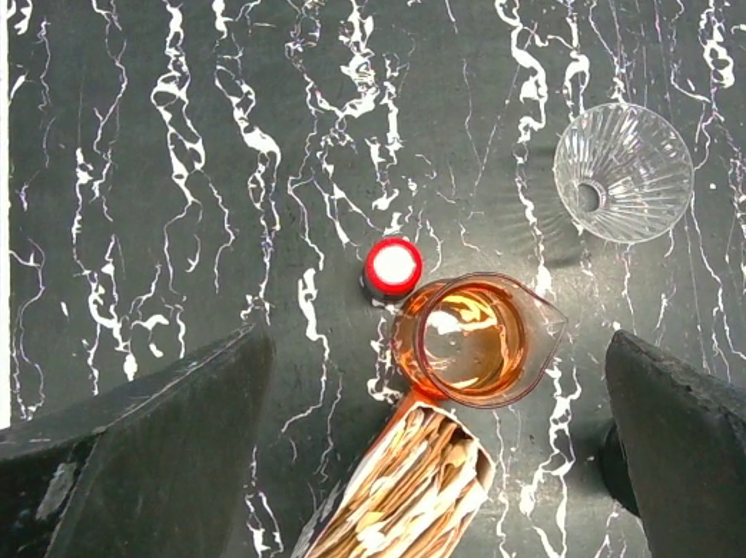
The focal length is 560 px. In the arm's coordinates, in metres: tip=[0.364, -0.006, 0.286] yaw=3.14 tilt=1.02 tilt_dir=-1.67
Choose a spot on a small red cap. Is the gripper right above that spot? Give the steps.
Small red cap: at (393, 265)
Spot straight below the gripper: (386, 347)
Offset right in the picture ≈ 0.000 m
Offset up in the picture ≈ 0.050 m
Picture right, in the arm's axes = (cos(yaw), sin(yaw)) = (cos(3.14), sin(3.14)) = (-1.000, 0.002)
Picture up, in the arm's axes = (-sin(yaw), cos(yaw)) = (-0.002, -1.000)
Move = offset right × picture right + offset up × picture up = 0.000 × (-1.000, 0.002) + 0.050 × (-0.002, -1.000) = (0.000, -0.050) m
Target = tip + move = (0.364, -0.006) + (0.000, -0.050) = (0.364, -0.056) m
Distance to move = √(0.000² + (-0.050)²) = 0.050 m
Lined up (within 0.02 m)? 0.050 ≥ 0.02, so no
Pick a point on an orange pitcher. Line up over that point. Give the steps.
Orange pitcher: at (468, 339)
Spot straight below the gripper: (386, 347)
Offset right in the picture ≈ 0.062 m
Offset up in the picture ≈ 0.006 m
Picture right, in the arm's axes = (cos(yaw), sin(yaw)) = (cos(3.14), sin(3.14)) = (-1.000, 0.002)
Picture up, in the arm's axes = (-sin(yaw), cos(yaw)) = (-0.002, -1.000)
Move = offset right × picture right + offset up × picture up = 0.062 × (-1.000, 0.002) + 0.006 × (-0.002, -1.000) = (-0.062, -0.006) m
Target = tip + move = (0.364, -0.006) + (-0.062, -0.006) = (0.302, -0.012) m
Distance to move = √((-0.062)² + (-0.006)²) = 0.062 m
Lined up already (within 0.02 m)? 0.062 ≥ 0.02, so no
